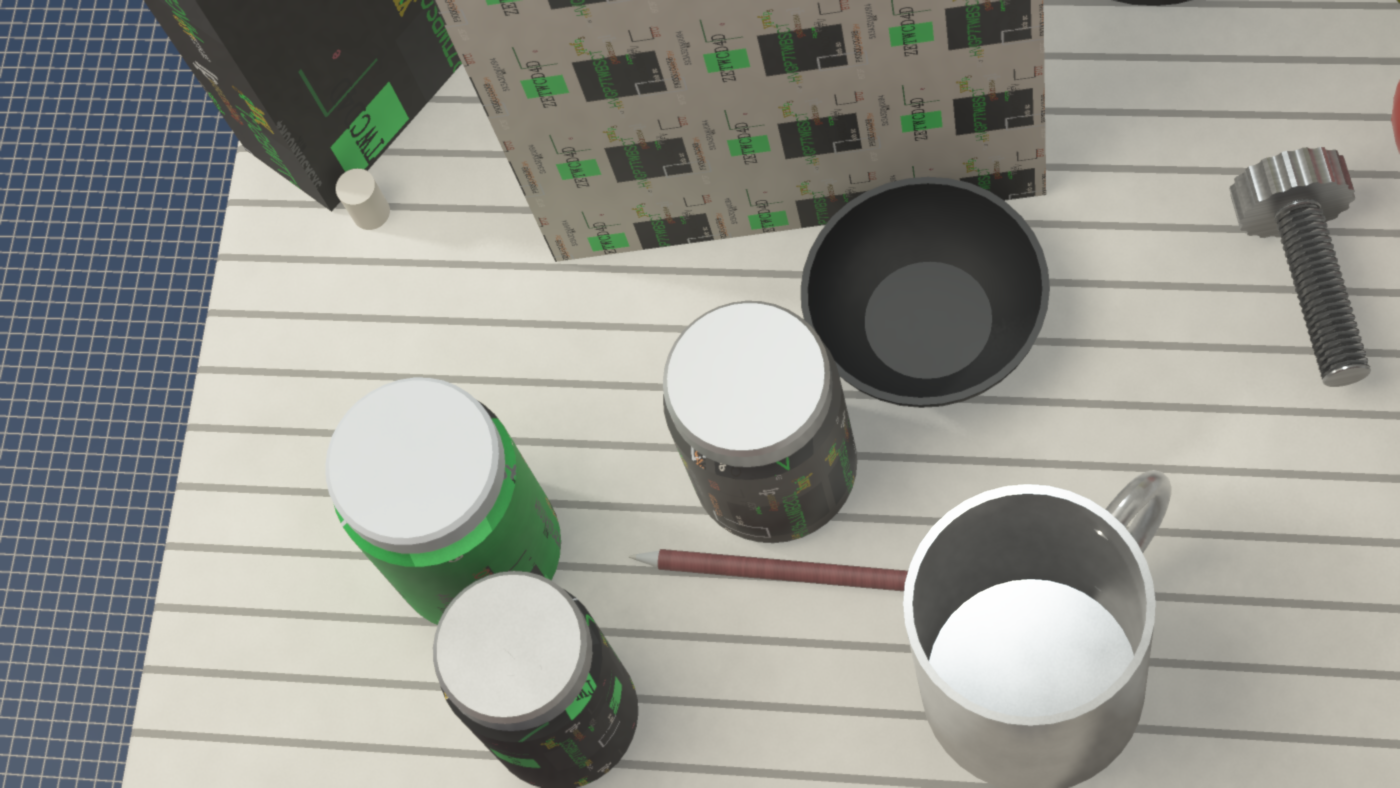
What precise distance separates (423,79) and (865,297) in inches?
8.81

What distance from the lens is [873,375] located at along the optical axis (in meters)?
1.001

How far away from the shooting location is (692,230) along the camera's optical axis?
1035 mm

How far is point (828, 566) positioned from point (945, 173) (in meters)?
0.171

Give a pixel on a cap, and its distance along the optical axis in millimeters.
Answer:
[363,199], 1048 millimeters

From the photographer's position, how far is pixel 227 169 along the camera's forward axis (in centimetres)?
208.9

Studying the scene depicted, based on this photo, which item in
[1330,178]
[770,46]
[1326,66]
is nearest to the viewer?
[770,46]

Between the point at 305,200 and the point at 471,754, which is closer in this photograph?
the point at 471,754

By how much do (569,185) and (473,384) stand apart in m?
0.105

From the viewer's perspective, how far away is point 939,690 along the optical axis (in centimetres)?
85.2

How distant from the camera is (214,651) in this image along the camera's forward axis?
1009 millimetres

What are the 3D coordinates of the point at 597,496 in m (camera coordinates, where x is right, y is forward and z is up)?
(-0.043, 1.011, -0.043)

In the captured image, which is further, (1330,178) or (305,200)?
(305,200)

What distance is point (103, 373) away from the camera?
203.4 cm

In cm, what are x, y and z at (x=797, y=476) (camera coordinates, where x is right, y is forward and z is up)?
(3.7, 92.3, -3.2)

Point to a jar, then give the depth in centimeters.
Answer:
(437,493), 89.6 centimeters

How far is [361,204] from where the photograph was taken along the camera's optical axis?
104.9 cm

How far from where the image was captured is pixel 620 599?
99.3 centimetres

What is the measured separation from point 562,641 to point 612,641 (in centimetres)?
11.3
